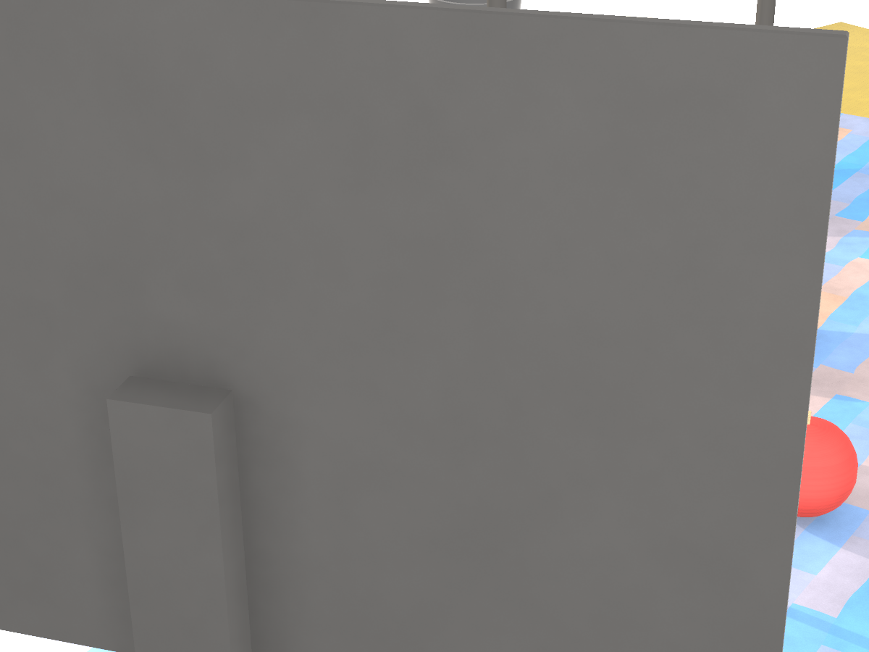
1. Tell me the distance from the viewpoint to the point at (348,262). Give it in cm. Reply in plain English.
The camera depth at the point at (348,262) is 71.8 cm.
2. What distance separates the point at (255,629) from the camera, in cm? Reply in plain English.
The z-distance from the camera to the point at (255,629) is 82.8 cm.
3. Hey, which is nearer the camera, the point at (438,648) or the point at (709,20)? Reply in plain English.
Comparing the point at (438,648) with the point at (709,20), the nearer to the camera is the point at (438,648).
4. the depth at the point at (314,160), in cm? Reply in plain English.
From where the picture was taken, the point at (314,160) is about 70.1 cm away.
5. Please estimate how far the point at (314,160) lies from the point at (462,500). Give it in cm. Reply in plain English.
Taking depth into account, the point at (314,160) and the point at (462,500) are 18.0 cm apart.
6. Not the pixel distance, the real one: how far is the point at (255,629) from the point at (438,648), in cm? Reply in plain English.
The segment joining the point at (255,629) and the point at (438,648) has a length of 10.1 cm.
